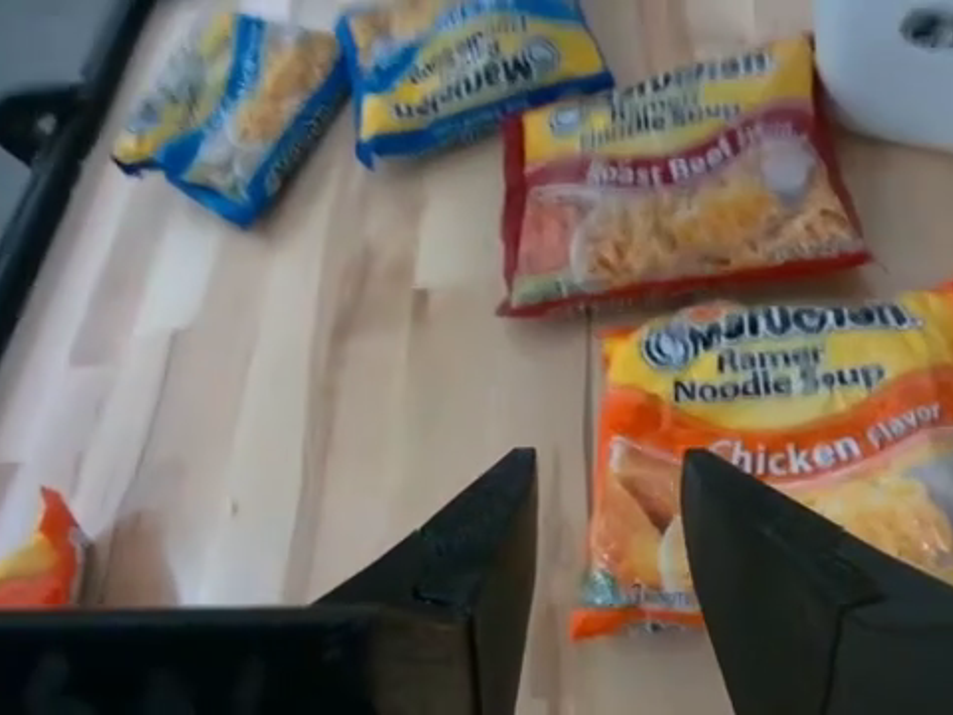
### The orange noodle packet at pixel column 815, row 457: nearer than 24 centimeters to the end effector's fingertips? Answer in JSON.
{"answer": true}

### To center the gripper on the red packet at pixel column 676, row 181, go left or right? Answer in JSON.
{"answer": "right"}

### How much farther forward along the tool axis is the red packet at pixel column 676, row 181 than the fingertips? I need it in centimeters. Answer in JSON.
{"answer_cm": 16.6}

